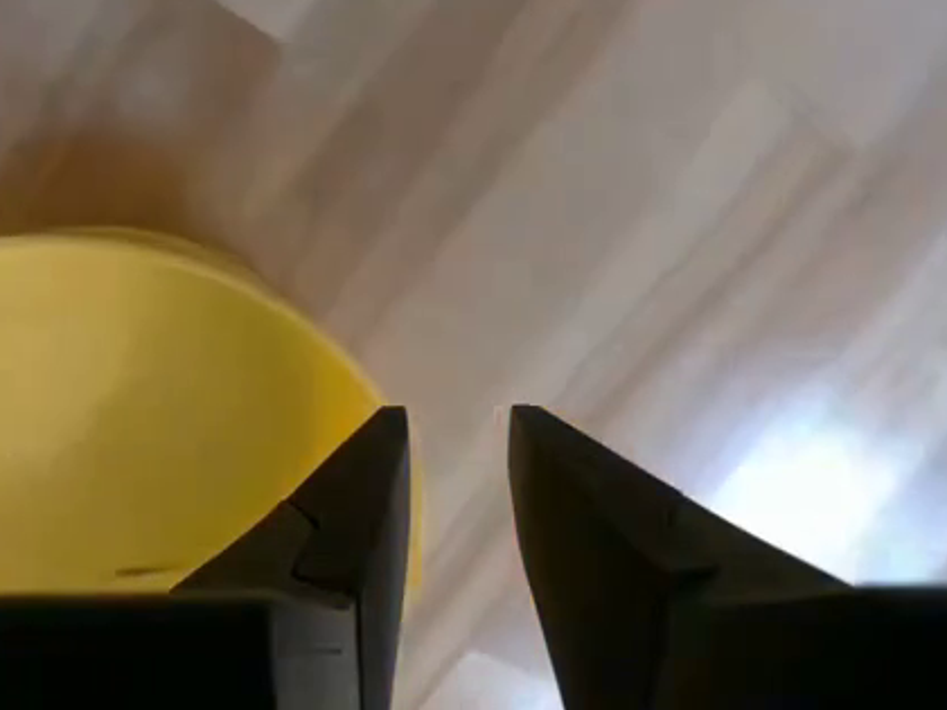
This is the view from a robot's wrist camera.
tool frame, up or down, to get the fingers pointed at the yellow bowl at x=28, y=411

down

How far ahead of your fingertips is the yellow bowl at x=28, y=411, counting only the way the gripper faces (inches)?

2.2 inches

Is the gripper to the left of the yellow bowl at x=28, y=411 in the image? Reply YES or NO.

NO

